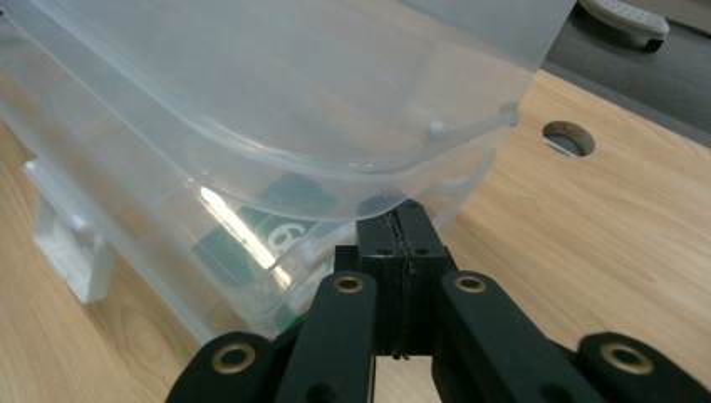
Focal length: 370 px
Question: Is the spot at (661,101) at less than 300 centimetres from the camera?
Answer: yep

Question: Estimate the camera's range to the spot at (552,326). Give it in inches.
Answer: 9.8 inches.

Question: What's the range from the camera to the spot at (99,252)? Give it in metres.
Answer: 0.189 metres or so.

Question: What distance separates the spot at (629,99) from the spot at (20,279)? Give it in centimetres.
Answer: Roughly 167.6 centimetres.

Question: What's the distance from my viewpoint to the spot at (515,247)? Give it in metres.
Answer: About 0.284 metres.

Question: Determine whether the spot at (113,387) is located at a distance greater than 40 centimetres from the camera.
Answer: nope

